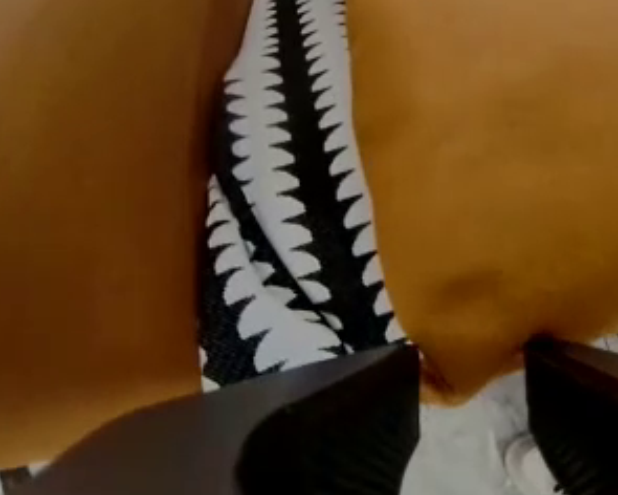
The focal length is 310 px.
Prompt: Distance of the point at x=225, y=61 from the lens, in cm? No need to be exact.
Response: about 23 centimetres

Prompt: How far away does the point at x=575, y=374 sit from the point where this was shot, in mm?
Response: about 50 millimetres

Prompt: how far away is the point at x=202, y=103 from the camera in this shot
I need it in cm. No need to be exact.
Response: about 21 centimetres

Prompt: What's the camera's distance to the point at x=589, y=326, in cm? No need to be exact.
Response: about 7 centimetres

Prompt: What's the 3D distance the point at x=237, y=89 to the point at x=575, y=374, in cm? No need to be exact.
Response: about 24 centimetres

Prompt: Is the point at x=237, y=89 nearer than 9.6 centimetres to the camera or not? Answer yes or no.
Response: no

